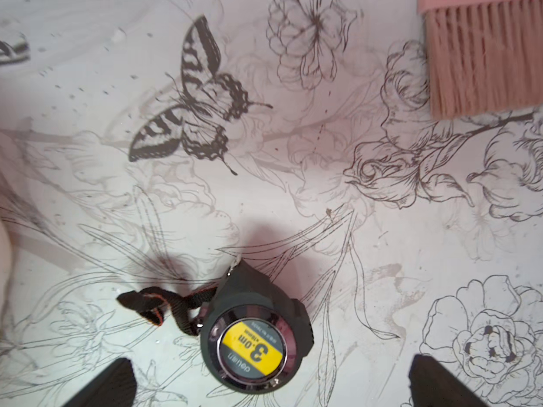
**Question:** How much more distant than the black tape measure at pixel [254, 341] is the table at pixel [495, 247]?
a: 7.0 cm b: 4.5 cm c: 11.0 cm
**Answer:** b

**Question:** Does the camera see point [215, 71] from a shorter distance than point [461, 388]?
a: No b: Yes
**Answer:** a

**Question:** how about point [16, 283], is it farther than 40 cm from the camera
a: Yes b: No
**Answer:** b

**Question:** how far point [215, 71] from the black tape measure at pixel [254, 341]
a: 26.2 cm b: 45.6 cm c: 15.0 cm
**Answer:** c

